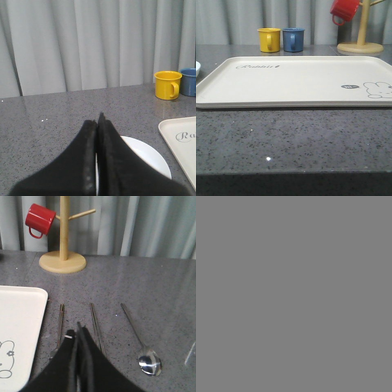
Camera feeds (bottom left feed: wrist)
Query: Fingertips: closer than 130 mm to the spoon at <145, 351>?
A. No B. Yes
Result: A
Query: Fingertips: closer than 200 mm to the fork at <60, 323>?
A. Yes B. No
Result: B
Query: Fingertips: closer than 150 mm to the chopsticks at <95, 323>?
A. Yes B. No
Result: B
